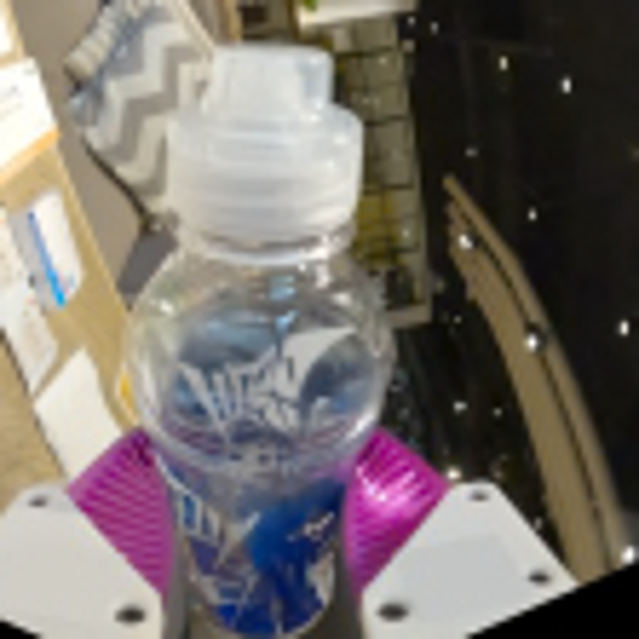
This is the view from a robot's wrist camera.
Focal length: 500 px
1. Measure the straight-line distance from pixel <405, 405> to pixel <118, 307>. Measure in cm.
613
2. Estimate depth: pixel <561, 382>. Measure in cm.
384
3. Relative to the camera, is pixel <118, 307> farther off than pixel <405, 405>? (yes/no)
No.
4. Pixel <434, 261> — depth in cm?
659
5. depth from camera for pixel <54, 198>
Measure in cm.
41
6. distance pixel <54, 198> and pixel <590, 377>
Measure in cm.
411
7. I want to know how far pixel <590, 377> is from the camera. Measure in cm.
365
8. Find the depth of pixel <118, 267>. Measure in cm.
110
